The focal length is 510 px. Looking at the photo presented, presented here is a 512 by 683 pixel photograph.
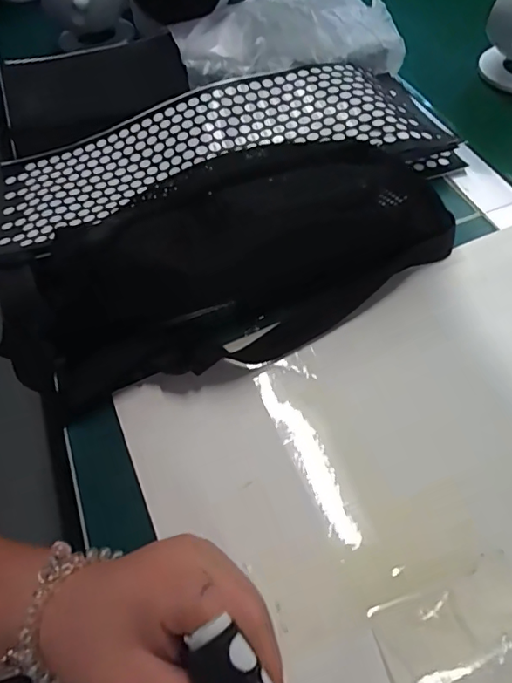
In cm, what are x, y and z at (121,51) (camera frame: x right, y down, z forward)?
(-14.2, -30.7, 51.5)

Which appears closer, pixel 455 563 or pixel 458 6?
pixel 455 563

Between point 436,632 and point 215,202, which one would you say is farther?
point 215,202

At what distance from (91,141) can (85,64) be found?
13.4 centimetres

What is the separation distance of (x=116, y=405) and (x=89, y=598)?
0.127m

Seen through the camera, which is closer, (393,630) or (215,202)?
(393,630)

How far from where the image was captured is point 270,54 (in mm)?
457

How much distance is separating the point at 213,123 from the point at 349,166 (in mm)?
154

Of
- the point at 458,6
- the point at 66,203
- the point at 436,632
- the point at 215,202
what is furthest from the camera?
the point at 458,6

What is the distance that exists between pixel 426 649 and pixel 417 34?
52.75 inches

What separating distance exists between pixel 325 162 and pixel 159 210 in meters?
0.114

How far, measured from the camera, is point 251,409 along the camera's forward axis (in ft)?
1.067

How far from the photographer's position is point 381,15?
482mm

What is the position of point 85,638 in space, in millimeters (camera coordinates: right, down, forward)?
(-69, 118, 214)

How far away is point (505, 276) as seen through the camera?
368 mm

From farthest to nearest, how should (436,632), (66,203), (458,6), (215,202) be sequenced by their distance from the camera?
(458,6), (66,203), (215,202), (436,632)

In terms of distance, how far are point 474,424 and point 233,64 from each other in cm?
36.2

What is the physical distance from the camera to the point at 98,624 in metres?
0.214

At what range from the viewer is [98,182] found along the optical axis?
0.428 m

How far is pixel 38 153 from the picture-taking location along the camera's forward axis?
45.2 cm

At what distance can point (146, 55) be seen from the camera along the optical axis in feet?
1.594

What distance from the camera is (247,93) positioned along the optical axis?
1.438 ft

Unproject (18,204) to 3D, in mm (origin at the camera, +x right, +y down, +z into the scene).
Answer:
(-202, -117, 423)
